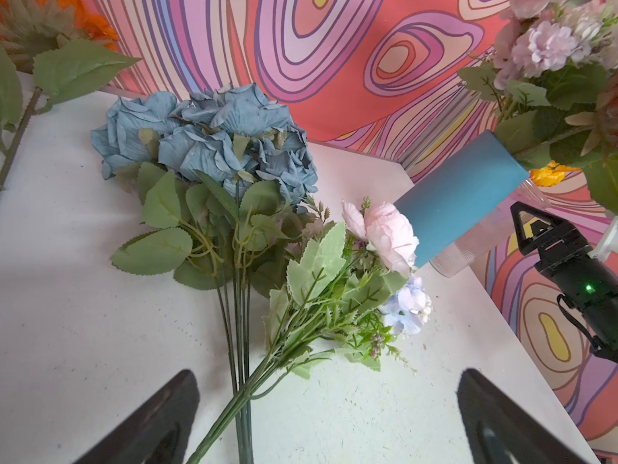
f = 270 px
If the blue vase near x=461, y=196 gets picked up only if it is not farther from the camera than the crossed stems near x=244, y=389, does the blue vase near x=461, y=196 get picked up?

no

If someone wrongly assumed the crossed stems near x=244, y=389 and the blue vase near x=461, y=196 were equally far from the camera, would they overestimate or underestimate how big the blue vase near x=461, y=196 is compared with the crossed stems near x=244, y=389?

underestimate

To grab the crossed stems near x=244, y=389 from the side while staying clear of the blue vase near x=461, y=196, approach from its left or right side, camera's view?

left

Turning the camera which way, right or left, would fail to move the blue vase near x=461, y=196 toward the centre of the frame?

left

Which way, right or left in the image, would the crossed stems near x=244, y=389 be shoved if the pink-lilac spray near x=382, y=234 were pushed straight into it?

left

